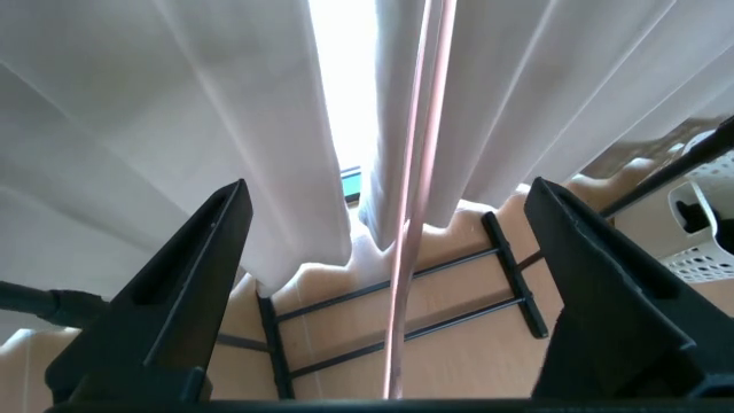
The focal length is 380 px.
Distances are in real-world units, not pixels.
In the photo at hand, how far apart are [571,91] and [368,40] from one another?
440 mm

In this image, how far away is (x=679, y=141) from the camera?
1.011m

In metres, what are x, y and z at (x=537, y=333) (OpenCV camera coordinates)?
(0.507, 0.367, 1.087)

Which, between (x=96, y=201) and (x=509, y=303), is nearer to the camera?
(x=96, y=201)

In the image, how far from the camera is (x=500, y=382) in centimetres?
105.4

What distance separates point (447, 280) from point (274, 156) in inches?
29.82

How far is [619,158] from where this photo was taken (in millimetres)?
1125

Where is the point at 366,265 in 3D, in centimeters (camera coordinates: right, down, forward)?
(1.1, 18.6, 120.1)

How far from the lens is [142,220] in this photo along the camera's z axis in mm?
641

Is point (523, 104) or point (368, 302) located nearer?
point (523, 104)

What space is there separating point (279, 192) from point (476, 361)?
2.501ft

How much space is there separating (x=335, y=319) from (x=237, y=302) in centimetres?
30.7

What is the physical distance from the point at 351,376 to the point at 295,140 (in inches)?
30.59

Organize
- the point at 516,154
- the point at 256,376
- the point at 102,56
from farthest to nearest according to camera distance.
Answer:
1. the point at 256,376
2. the point at 516,154
3. the point at 102,56

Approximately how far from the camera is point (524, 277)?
116.6 centimetres

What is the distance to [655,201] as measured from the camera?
989 millimetres

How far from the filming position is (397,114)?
0.572 metres

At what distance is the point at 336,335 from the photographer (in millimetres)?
1120

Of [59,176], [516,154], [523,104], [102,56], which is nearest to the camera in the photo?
[102,56]

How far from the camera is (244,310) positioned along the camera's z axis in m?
1.156

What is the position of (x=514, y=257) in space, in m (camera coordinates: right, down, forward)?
(0.482, 0.160, 1.195)

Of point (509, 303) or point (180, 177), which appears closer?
point (180, 177)

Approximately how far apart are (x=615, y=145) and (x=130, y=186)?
1190 mm
